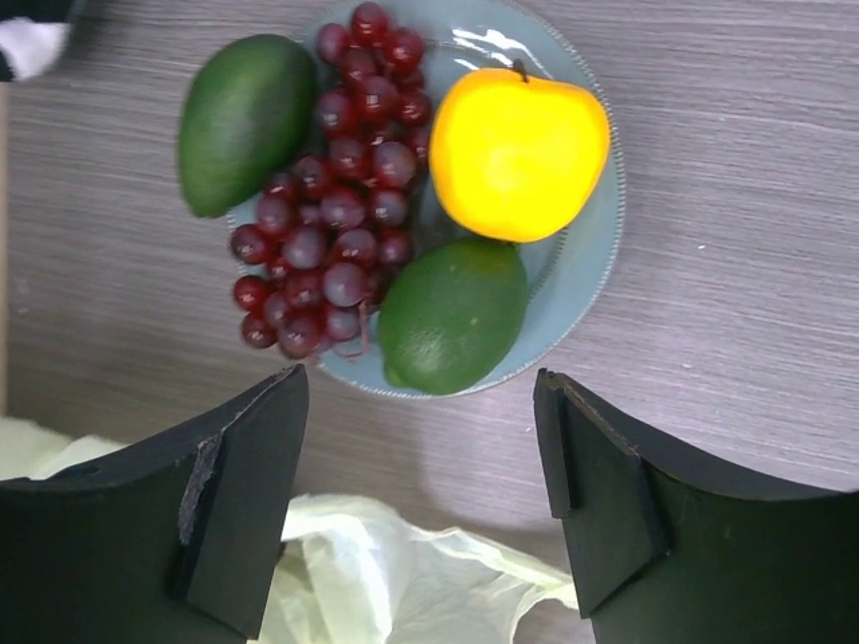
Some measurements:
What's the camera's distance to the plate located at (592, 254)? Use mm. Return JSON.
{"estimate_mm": 268}
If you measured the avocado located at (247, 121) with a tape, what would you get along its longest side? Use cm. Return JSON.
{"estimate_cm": 8.9}
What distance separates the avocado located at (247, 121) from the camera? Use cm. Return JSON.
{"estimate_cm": 24.3}
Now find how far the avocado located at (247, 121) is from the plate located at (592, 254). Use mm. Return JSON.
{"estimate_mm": 180}
